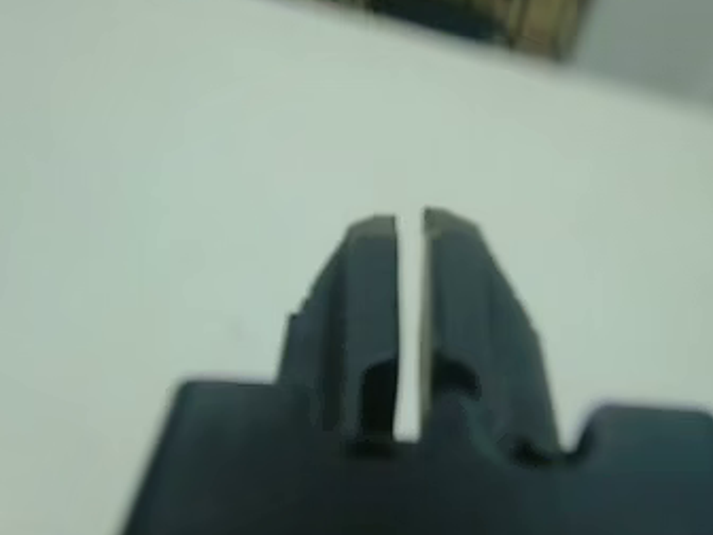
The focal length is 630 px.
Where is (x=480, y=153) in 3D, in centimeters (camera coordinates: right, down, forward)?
(9.4, -8.6, 47.0)

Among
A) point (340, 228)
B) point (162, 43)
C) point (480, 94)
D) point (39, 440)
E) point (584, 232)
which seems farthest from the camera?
point (480, 94)

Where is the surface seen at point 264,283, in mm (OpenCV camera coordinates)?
(-41, 7, 286)

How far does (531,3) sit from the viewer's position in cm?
250.0

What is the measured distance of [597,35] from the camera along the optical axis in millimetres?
2439

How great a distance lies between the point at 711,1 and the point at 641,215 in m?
2.312

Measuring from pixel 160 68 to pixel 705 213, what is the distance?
430 mm

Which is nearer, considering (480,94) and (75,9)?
(75,9)

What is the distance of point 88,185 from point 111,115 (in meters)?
0.081

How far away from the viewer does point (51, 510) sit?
183mm

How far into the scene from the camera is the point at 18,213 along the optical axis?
0.289 metres

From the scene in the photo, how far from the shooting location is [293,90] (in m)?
0.485

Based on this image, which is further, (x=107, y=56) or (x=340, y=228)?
(x=107, y=56)

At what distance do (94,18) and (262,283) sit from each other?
13.37 inches

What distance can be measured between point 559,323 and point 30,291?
237 mm

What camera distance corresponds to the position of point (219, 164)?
1.195 feet

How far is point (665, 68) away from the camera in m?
2.406

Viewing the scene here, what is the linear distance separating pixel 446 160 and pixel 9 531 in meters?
0.344

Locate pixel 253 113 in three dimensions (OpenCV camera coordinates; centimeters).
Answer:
(-6.9, -10.4, 43.1)

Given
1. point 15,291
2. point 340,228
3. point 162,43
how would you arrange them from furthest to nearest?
point 162,43 > point 340,228 > point 15,291

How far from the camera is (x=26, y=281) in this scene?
25.5 cm

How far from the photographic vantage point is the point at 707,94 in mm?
2396
